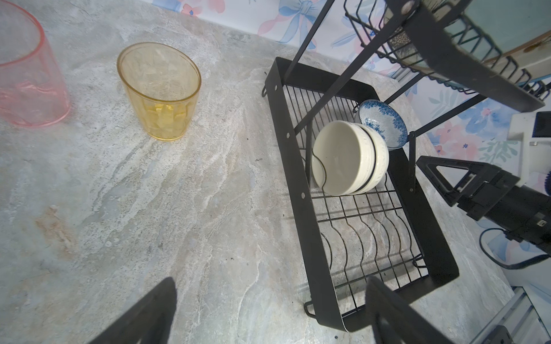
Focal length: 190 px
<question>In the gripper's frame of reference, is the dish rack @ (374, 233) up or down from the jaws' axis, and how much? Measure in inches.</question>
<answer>down 7.0in</answer>
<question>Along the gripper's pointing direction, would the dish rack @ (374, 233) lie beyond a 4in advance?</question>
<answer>yes</answer>
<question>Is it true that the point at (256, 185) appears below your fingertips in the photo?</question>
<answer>no</answer>
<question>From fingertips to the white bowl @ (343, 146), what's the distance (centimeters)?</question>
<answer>25.9cm</answer>
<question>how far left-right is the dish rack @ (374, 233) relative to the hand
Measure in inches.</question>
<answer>right 8.2in</answer>
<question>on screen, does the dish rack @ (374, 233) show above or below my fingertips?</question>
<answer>above</answer>
